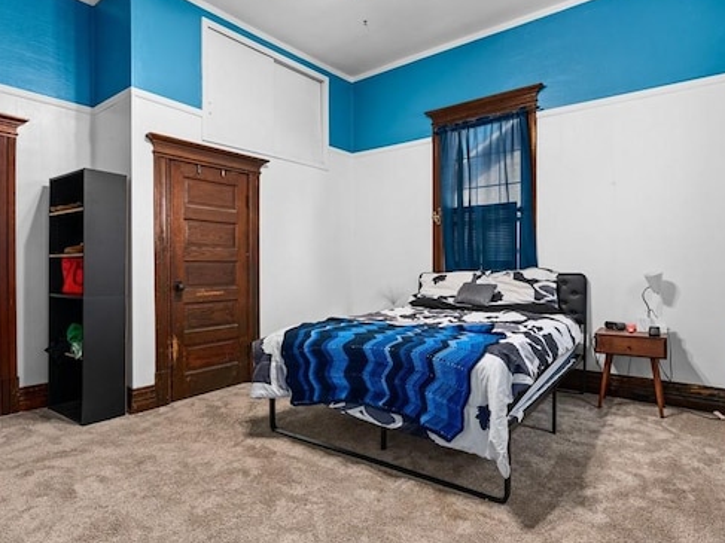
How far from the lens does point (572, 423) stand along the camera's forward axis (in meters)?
3.10

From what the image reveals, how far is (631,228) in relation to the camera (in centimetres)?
372

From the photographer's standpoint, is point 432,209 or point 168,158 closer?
point 168,158

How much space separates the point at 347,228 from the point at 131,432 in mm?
3382

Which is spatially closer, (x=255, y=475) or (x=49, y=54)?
(x=255, y=475)

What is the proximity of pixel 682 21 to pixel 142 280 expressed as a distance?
4.81 metres

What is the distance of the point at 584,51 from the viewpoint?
3969mm

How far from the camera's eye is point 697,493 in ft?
6.96

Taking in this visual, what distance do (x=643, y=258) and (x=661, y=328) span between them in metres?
0.59

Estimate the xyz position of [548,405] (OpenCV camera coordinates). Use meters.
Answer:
(1.49, 1.07, 3.51)

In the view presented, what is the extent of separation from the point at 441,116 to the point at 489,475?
372 cm

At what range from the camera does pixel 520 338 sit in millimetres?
2440

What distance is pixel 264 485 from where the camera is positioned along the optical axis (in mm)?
2193

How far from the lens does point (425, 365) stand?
7.12 feet

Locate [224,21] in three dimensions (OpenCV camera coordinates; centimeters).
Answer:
(-133, -239, 415)

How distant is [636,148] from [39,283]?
5071mm

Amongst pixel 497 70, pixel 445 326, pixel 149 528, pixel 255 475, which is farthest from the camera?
pixel 497 70

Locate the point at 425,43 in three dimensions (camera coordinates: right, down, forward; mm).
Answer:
(683, -2499, 4782)

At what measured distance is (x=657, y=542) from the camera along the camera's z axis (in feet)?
5.75

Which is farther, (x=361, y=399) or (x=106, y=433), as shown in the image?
(x=106, y=433)

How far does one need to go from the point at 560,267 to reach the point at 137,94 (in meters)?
3.94

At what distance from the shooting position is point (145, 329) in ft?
11.5

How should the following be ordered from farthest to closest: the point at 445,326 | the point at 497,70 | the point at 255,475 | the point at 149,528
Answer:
the point at 497,70 > the point at 445,326 > the point at 255,475 > the point at 149,528
